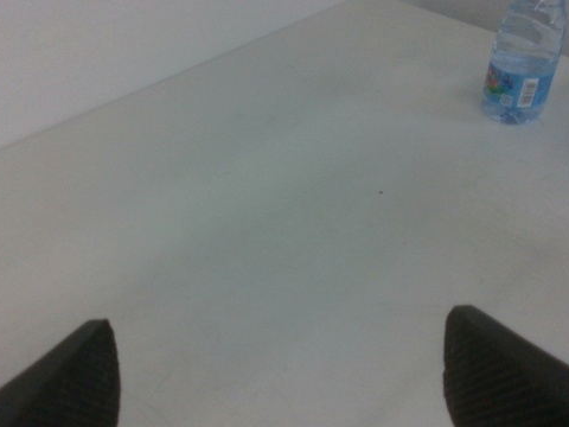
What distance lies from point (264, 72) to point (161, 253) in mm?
333

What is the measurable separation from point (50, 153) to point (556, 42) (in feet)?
1.743

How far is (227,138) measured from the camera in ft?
1.959

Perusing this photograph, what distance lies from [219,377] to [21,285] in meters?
0.202

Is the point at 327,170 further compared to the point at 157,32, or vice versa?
the point at 157,32

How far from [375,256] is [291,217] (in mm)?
89

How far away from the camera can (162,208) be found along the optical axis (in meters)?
0.515

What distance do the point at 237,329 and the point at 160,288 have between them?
0.260ft

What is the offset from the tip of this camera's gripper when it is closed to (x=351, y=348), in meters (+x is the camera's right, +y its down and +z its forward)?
(0.046, 0.067, 0.266)

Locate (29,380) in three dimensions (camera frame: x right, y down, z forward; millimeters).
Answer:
(-41, 27, 86)

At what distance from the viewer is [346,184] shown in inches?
20.57

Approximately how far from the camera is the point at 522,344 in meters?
0.097

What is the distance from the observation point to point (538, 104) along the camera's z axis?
552mm

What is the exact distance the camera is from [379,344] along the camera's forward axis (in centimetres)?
38.6

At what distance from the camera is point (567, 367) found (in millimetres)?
90

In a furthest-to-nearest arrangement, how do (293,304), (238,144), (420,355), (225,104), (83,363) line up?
1. (225,104)
2. (238,144)
3. (293,304)
4. (420,355)
5. (83,363)

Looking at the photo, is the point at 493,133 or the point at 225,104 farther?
the point at 225,104

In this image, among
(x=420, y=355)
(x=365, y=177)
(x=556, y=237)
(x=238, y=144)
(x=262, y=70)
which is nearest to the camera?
(x=420, y=355)

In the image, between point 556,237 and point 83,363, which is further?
point 556,237

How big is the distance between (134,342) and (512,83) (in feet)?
1.418

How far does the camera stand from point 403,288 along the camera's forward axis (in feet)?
1.383

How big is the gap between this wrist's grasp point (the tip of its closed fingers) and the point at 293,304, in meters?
0.302

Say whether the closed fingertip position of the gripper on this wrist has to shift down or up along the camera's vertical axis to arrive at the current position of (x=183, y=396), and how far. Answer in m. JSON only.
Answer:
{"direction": "down", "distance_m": 0.096}

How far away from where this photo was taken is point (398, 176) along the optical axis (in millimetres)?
526

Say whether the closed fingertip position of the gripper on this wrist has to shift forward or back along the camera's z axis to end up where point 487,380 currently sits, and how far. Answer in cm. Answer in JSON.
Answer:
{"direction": "back", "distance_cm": 2.0}

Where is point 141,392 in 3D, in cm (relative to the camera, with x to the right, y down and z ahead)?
(-9.9, 12.3, 37.0)

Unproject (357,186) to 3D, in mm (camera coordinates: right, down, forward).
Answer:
(70, -26, 520)
